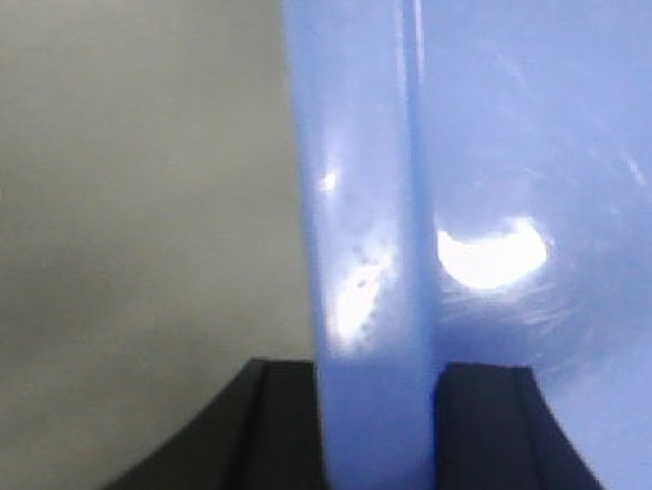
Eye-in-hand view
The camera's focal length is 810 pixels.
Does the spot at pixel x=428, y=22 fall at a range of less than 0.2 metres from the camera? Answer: Yes
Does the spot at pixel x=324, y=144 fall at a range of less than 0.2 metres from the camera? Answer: Yes
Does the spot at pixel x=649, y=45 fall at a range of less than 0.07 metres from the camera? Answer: No
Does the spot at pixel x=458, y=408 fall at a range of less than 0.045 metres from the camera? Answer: No
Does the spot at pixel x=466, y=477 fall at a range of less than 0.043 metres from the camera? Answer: No
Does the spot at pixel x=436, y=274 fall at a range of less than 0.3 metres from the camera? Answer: Yes
